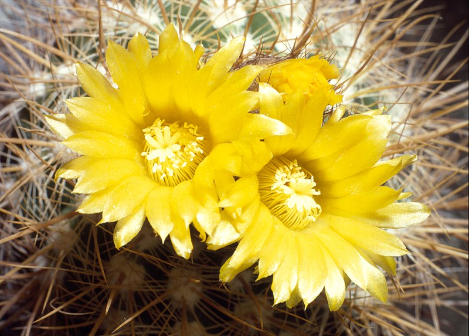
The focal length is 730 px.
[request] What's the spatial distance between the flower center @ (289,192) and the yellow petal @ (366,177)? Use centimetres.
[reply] approximately 2.1cm
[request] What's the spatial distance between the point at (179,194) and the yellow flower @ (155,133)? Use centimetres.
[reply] approximately 2.2cm
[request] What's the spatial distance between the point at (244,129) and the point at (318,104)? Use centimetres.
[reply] approximately 2.1cm
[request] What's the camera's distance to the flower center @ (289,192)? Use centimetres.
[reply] approximately 19.5cm
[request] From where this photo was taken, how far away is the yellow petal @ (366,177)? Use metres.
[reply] approximately 0.197m
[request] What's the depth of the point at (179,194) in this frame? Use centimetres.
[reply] approximately 18.3cm
